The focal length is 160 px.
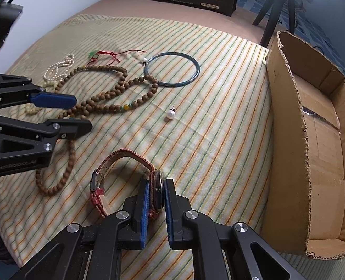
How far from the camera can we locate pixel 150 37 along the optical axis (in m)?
0.227

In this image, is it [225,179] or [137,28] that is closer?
[225,179]

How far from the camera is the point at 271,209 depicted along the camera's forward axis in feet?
0.352

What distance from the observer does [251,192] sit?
12.8 cm

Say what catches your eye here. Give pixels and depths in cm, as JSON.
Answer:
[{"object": "open cardboard box", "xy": [288, 138], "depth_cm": 10.8}, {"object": "red-strapped watch", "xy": [123, 152], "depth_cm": 12.5}]

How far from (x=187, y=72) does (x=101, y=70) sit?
116 millimetres

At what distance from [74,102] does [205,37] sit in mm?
224

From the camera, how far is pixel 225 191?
0.128 metres

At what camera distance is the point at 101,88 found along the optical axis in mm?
177

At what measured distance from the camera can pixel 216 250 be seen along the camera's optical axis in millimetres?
53

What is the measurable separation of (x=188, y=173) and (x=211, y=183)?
0.073 ft

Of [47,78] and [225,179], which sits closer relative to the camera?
[225,179]

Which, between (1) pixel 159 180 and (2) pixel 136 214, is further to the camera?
(1) pixel 159 180

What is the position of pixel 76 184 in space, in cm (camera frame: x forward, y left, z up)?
(12.9, 9.1, -4.2)

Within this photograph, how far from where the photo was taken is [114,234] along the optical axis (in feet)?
0.196

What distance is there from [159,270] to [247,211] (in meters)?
0.089

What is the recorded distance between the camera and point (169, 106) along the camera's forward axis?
0.165 meters

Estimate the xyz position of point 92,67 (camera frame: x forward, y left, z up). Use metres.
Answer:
(0.192, 0.111, 0.104)
